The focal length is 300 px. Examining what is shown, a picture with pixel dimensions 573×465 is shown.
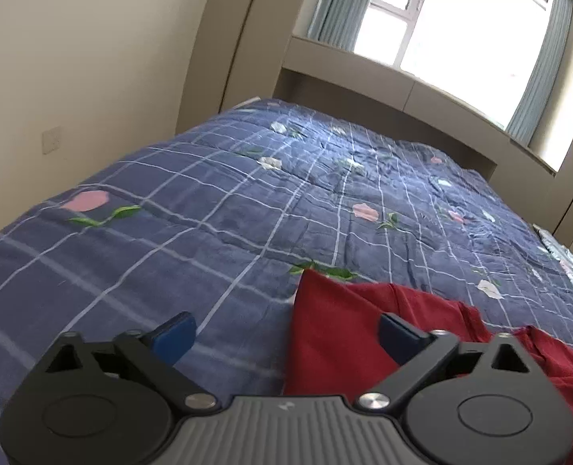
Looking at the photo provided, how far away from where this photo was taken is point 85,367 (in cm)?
6.3

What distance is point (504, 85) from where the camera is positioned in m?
1.575

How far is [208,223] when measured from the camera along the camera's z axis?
26.8cm

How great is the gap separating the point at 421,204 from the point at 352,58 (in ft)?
3.860

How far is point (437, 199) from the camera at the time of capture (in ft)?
1.997

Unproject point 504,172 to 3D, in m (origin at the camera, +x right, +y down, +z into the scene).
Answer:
(1.310, -0.376, 1.404)

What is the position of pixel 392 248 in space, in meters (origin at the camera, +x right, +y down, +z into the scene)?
(0.127, 0.018, 0.343)

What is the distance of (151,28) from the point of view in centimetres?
100.6

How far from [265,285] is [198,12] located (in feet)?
5.601

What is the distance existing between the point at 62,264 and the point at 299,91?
5.815 feet

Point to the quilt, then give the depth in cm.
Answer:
(204, 226), 26.1 cm

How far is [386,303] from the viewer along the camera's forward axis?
23.5 centimetres

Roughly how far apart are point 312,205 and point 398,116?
1465 millimetres

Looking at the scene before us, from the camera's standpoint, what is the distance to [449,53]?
1.622m

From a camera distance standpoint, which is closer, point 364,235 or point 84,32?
point 364,235

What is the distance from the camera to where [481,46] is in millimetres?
1513

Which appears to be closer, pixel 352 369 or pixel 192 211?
pixel 352 369

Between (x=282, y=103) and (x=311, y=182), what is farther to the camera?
(x=282, y=103)
